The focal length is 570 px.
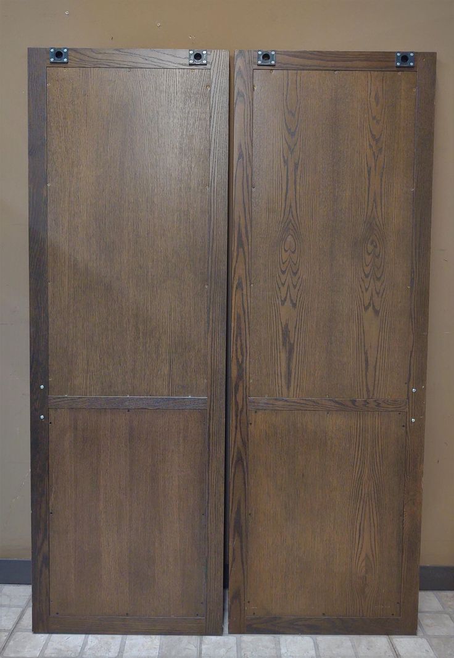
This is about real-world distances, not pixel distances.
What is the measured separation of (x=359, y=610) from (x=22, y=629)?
1.23m

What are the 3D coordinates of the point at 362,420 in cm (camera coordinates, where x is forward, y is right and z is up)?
(202, 48, -32)

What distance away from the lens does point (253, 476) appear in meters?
2.02

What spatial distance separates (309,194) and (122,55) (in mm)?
782

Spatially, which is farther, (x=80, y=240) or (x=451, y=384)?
(x=451, y=384)

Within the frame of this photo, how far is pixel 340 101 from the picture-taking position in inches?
76.1

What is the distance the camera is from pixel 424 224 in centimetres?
197

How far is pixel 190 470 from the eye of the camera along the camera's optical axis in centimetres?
202

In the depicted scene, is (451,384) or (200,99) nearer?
(200,99)

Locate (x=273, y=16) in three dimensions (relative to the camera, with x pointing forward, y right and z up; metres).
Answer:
(2.19, 0.18, 1.20)

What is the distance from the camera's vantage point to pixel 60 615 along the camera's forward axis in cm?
205

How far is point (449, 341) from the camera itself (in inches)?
91.6

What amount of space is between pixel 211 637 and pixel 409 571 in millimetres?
747

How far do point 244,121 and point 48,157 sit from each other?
0.68m

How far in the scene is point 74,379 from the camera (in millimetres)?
1997

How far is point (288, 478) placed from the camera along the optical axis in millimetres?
2020

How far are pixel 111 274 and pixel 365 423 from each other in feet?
3.39

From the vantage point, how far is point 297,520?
2.03 m

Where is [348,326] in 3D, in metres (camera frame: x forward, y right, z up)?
(1.99, 0.43, 0.01)

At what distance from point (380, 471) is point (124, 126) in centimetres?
149
